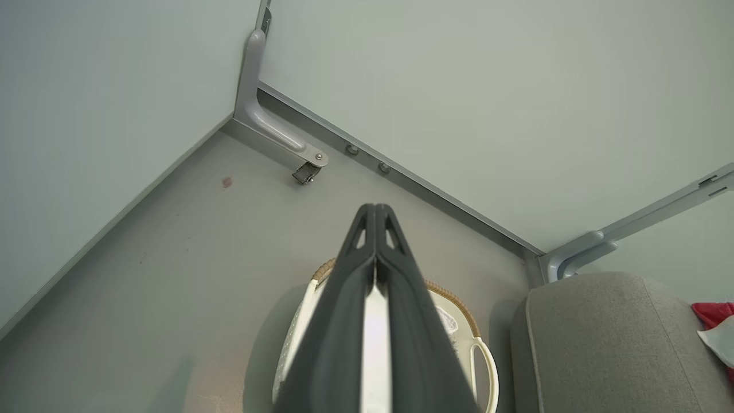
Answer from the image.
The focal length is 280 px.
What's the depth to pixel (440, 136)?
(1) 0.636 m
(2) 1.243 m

1

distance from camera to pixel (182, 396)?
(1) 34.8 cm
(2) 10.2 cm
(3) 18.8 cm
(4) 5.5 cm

1

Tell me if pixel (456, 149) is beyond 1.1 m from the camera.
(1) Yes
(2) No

2

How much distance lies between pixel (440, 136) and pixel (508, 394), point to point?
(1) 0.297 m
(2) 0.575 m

2

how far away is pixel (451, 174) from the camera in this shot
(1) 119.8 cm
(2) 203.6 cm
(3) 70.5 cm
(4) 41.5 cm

3

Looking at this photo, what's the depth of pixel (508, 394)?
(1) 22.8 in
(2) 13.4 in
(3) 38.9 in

1

